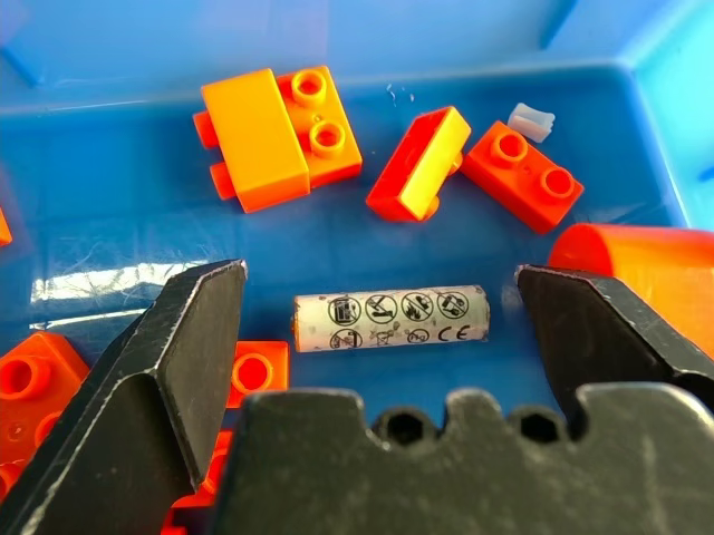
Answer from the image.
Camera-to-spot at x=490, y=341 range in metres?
0.121
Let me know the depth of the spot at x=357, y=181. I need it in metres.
0.127
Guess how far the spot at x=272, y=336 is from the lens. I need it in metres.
0.117
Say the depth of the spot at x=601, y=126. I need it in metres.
0.136
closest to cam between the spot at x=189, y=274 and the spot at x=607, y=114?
spot at x=189, y=274
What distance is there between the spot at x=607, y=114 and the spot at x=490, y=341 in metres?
0.082
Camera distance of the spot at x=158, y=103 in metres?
0.126
